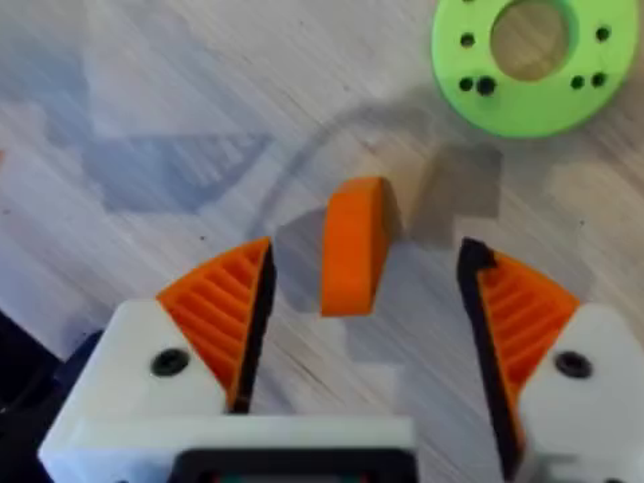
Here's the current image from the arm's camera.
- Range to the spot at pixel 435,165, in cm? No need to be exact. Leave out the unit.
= 25
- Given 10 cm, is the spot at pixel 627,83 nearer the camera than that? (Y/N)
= N.
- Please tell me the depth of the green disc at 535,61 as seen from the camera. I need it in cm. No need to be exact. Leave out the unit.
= 23
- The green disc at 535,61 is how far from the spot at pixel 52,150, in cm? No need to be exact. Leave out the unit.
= 27
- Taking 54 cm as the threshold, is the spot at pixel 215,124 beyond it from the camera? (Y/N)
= N.
